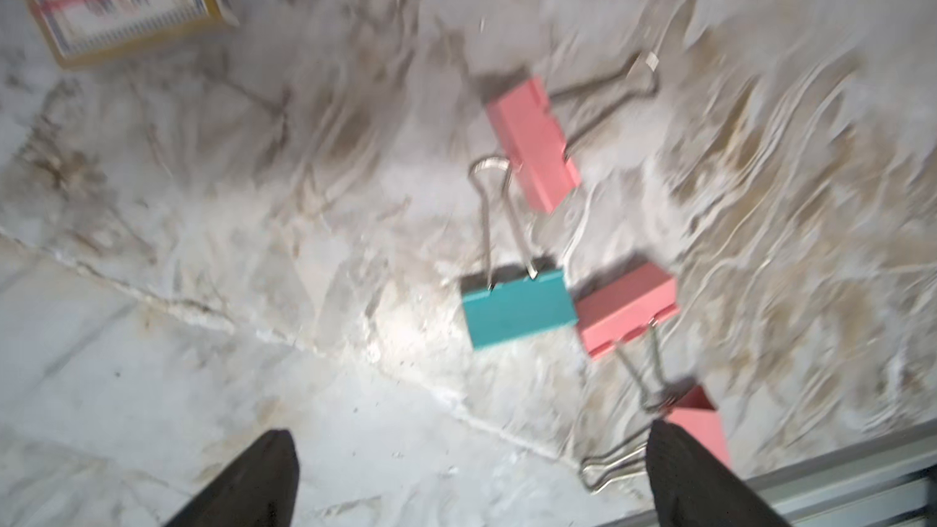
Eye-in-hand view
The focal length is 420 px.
distance from camera to the teal binder clip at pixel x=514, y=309?
19.4 cm

Lateral offset, tool tip to the teal binder clip?
right 2.0 cm

